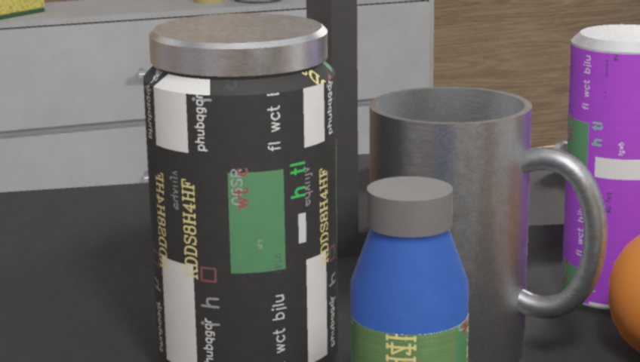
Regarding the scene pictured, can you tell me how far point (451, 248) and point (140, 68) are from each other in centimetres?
163.2

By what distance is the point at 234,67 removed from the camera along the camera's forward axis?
546 mm

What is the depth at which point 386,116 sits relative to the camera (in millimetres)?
583

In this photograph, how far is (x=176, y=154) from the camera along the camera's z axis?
0.561 m

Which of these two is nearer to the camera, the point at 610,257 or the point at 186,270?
the point at 186,270

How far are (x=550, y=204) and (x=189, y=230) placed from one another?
293mm

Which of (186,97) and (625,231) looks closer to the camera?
(186,97)

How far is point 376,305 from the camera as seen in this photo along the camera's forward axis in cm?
47.6

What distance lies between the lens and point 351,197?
0.743 metres

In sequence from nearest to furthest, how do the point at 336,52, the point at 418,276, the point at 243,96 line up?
the point at 418,276 → the point at 243,96 → the point at 336,52

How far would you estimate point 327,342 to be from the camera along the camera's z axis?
0.599 meters

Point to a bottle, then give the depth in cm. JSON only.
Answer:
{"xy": [409, 277], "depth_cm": 47.2}

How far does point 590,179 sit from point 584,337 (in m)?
0.096

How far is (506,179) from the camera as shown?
0.584m

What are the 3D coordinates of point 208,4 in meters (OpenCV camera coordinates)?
(-0.172, -0.272, 2.127)

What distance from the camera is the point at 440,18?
3162 millimetres

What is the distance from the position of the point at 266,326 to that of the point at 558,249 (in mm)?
242

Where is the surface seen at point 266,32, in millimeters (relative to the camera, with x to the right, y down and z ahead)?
(-22, -61, 567)
